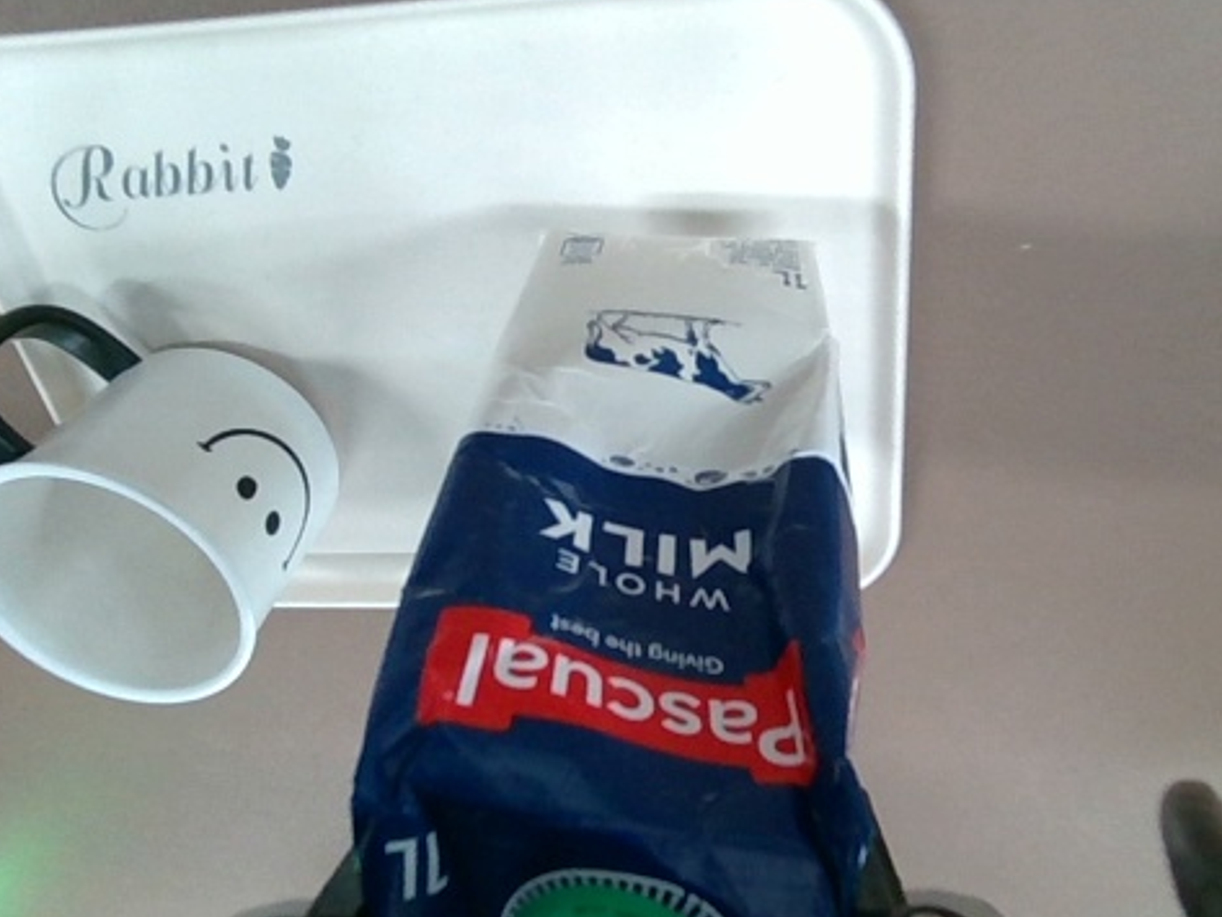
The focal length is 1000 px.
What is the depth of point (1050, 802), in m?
0.451
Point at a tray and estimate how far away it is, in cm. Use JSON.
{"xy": [319, 192], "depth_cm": 31.7}
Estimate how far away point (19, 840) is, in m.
0.548
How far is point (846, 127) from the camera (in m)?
0.290
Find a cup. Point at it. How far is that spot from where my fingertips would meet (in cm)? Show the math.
Where the fingertips would meet: at (624, 830), depth ~ 16.4 cm
Cup: at (130, 546), depth ~ 34.4 cm
Ahead = object depth - fingertip depth = 34.4 - 16.4 = 18.0 cm
Right of the fingertips ~ -18.3 cm
Down from the fingertips ~ -3.2 cm
Total distance = sqrt(ahead**2 + right**2 + down**2) = sqrt(18.0**2 + (-18.3)**2 + (-3.2)**2) = 25.9 cm
